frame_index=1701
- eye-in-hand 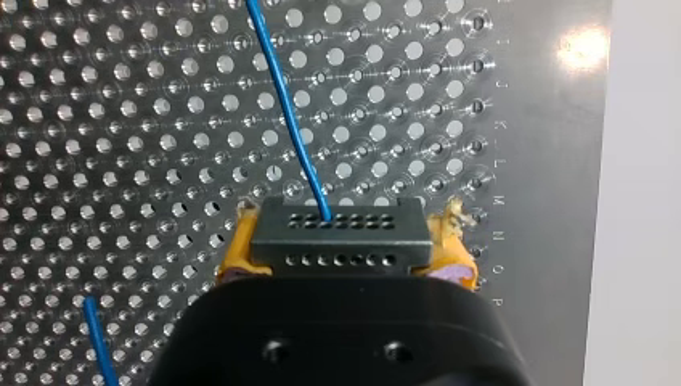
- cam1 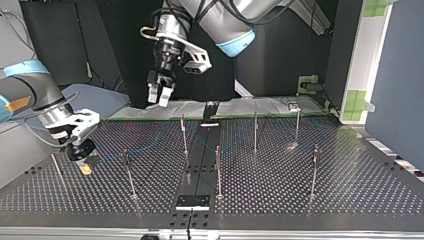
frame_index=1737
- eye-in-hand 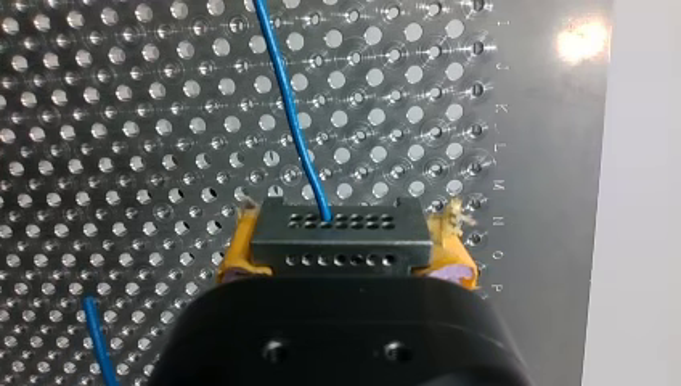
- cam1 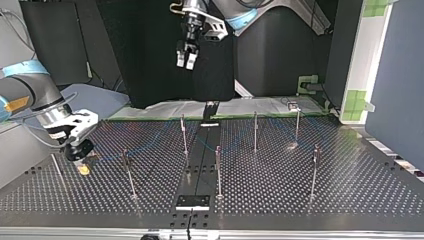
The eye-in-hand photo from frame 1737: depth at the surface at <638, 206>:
26.2 cm
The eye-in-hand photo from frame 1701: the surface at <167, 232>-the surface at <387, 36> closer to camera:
the surface at <387, 36>
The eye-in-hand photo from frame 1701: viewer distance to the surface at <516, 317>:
27.7 cm
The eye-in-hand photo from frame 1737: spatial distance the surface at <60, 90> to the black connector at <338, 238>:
23.4 cm
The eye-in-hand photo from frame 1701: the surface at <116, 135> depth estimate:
28.1 cm
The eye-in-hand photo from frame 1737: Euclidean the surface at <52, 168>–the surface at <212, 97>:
11.5 cm
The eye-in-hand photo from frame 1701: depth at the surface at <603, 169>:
25.8 cm
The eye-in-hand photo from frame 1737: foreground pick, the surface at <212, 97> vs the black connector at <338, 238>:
the black connector at <338, 238>
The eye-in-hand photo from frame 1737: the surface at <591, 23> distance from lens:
22.9 cm
